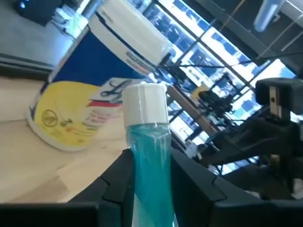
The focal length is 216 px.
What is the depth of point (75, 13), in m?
4.741
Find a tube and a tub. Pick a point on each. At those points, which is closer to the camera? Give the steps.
Tube: at (150, 164), depth ~ 9.5 cm
Tub: at (98, 86), depth ~ 26.9 cm
Compare the depths: 9.5 < 26.9
Closer to the camera: tube
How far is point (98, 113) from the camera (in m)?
0.294
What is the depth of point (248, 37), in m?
4.010
